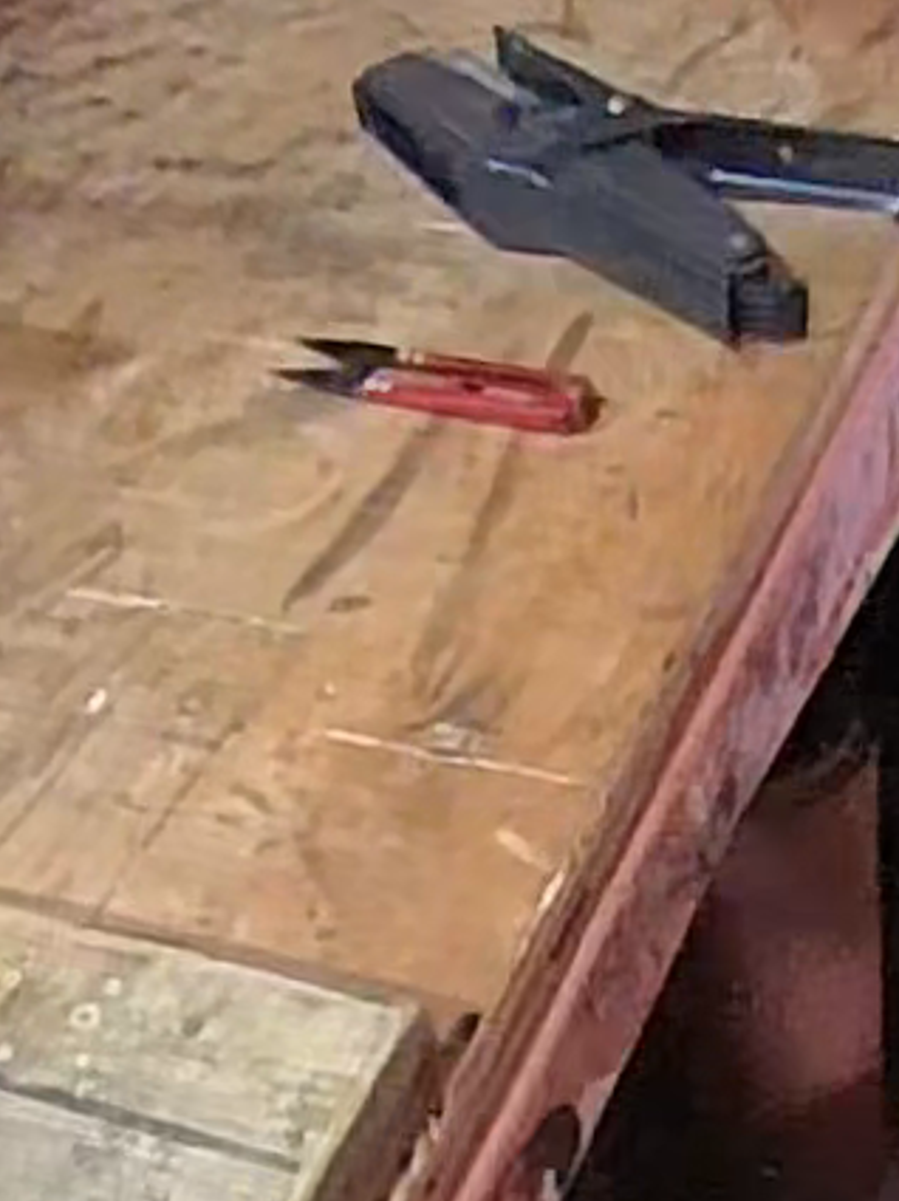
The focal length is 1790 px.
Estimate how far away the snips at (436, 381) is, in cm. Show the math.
Opposite edges: (277, 369), (596, 420)
Actual size ≈ 8.9 cm
Apparent size = sqrt((596 - 277)^2 + (420 - 369)^2) = 323 px
Distance = focal length * actual size / apparent size = 1790 * 8.9 / 323 = 49.3 cm
